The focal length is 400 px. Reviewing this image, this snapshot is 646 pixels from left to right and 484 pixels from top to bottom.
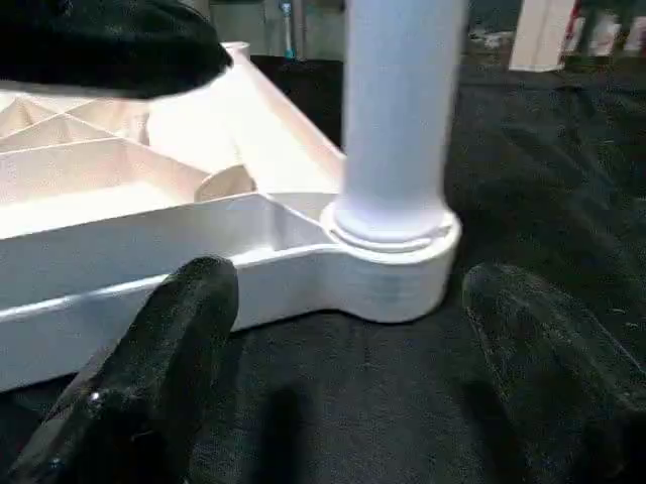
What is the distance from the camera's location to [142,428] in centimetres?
5.9

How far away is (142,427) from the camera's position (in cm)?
5.9

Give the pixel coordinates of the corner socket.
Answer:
(389, 266)
